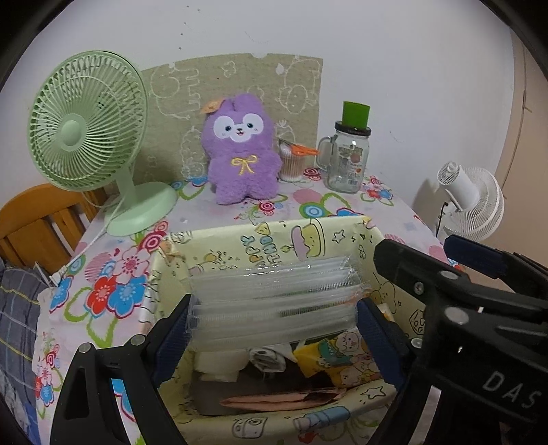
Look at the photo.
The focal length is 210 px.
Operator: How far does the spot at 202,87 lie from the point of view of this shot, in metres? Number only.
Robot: 0.326
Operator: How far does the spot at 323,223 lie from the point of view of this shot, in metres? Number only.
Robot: 0.183
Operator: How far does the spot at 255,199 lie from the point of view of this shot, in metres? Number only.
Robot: 0.384
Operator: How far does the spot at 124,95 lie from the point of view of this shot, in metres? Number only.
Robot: 0.160
